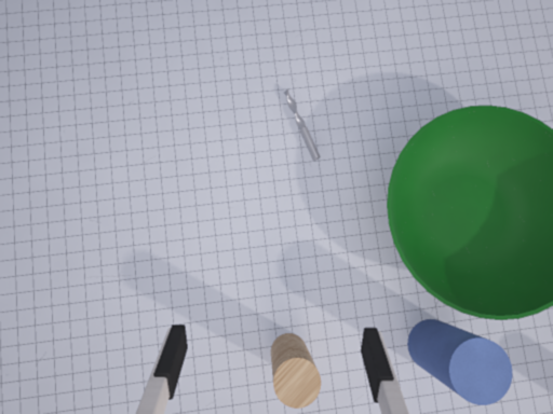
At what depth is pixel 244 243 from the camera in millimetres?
288

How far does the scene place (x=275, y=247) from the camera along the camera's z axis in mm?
288

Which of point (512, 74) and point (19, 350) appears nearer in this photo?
point (19, 350)

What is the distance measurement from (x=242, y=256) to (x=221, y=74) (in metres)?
0.152

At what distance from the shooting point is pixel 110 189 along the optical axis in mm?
289

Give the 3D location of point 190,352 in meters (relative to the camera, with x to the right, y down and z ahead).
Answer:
(-0.065, 0.111, 0.276)

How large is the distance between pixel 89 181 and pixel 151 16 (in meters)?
0.150

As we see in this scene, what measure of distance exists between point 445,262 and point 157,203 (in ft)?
0.766

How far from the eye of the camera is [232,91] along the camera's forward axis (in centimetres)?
30.3

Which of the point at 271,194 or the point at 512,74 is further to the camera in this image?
the point at 512,74

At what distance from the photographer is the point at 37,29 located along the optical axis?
0.994 ft

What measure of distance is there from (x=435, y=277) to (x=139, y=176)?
9.56 inches

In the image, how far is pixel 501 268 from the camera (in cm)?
28.4

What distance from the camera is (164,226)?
0.287 meters

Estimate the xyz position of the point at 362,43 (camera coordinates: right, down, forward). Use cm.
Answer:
(7.4, -14.1, 31.3)

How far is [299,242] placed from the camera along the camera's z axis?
290mm
